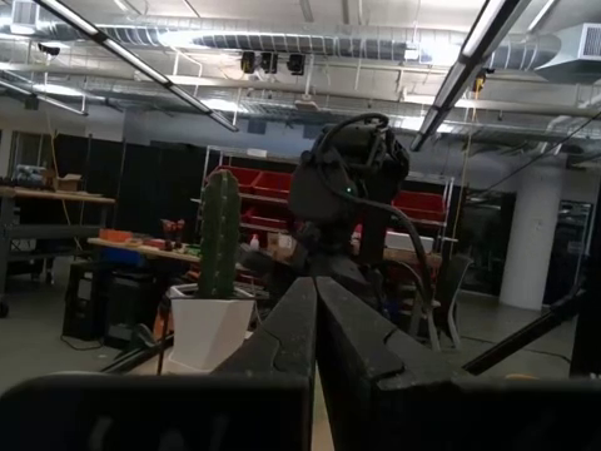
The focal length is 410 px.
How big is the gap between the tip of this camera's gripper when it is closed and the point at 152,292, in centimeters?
310.4

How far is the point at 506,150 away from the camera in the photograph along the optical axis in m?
4.947

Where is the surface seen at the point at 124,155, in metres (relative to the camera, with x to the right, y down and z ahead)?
(-1.862, -0.734, 4.203)

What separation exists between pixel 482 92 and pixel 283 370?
4618mm

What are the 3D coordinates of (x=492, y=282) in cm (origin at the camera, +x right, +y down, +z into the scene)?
(226.2, 67.4, 486.0)

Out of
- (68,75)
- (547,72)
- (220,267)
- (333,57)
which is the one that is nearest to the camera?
(220,267)

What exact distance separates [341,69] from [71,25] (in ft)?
8.635

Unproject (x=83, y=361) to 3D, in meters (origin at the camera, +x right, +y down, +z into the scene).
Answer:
(-1.378, 0.861, 2.486)

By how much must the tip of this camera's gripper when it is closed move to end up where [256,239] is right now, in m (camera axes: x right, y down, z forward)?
(-0.373, 0.098, 3.202)

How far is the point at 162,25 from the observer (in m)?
3.447

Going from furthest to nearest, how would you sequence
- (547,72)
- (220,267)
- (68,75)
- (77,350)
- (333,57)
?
(68,75), (333,57), (547,72), (77,350), (220,267)

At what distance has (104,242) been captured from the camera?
3.220 meters

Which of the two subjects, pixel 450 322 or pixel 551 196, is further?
pixel 551 196

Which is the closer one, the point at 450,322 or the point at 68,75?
the point at 450,322

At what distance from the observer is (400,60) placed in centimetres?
358.8

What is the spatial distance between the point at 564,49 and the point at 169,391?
3.982 metres

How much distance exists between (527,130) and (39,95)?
18.772ft

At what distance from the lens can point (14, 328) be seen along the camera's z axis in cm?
280.5

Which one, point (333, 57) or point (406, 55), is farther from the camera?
point (333, 57)

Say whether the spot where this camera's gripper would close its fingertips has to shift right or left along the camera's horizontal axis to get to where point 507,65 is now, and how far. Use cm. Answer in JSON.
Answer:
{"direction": "right", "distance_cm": 163.4}

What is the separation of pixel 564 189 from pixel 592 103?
4.124ft

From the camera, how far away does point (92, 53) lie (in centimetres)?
450.2

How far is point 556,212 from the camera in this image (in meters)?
4.875

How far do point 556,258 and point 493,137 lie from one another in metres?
1.601

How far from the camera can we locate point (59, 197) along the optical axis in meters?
3.461

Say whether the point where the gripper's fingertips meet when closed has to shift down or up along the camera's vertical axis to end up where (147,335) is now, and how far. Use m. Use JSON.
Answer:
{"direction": "down", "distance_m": 0.180}

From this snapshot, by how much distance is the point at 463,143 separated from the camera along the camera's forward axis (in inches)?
195.09
